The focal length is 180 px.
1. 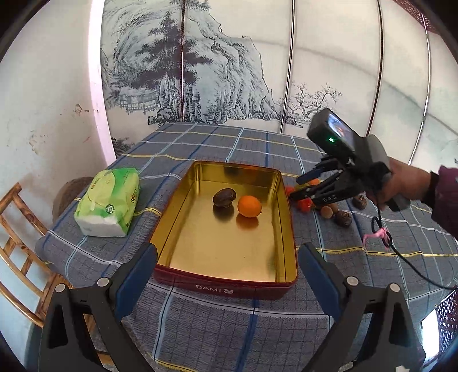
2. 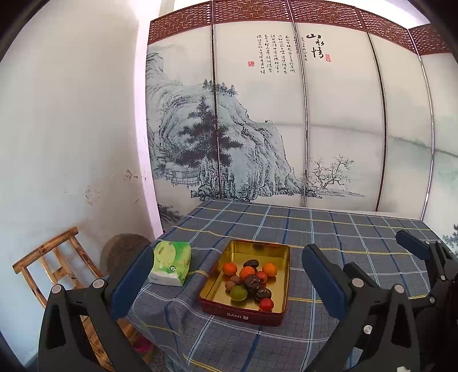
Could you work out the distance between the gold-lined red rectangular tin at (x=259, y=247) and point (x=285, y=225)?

It's about 23.1 centimeters.

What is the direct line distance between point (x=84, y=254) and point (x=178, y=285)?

Approximately 55.4 centimeters.

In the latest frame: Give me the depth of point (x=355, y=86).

Looks like 65.0 centimeters.

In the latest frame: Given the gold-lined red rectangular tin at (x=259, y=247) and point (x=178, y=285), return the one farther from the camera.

The gold-lined red rectangular tin at (x=259, y=247), I'd say.

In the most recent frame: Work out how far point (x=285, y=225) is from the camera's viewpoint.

I'd say 67.5 centimeters.

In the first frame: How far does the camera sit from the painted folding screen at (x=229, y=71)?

It's 65.8 centimeters away.

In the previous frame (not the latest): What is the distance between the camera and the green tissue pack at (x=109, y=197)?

23.9 centimeters.

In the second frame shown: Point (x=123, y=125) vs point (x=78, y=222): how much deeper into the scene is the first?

Point (x=123, y=125) is 24.9 centimeters farther back.

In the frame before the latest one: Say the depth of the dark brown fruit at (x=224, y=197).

Looks like 30.0 centimeters.

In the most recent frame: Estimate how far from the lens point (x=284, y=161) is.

Close to 92.2 centimeters.

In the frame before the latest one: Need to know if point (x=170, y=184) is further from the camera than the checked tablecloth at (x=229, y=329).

yes

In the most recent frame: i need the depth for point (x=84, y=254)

Approximately 56.0 centimeters.

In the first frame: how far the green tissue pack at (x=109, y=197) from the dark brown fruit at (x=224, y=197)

It comes to 19.7 centimeters.

